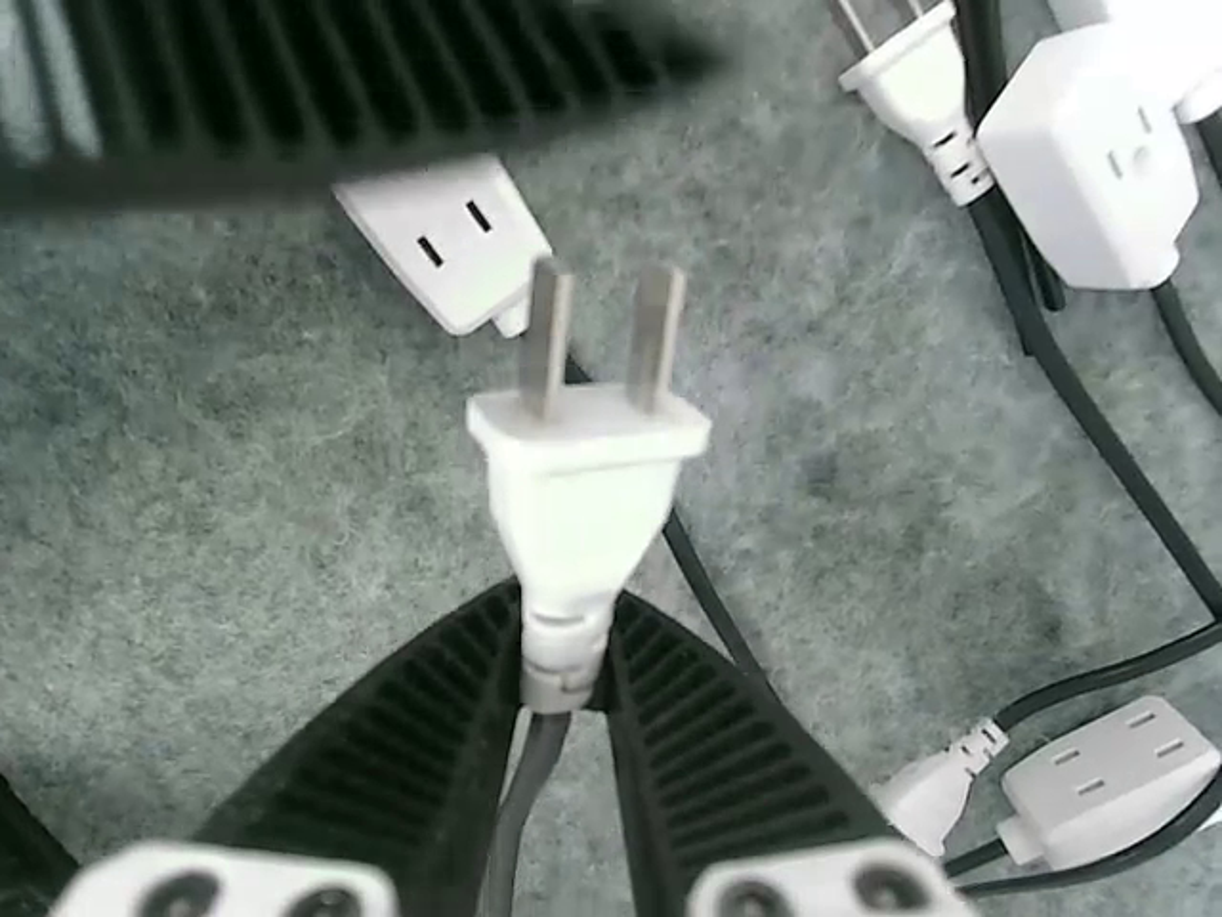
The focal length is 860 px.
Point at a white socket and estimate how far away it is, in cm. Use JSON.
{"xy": [443, 237], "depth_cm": 16.7}
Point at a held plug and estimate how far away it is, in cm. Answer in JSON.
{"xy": [583, 469], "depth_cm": 10.3}
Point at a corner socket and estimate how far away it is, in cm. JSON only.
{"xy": [1108, 774], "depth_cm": 21.7}
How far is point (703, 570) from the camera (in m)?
0.212
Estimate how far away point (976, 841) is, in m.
0.241
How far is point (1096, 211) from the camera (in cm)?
17.1
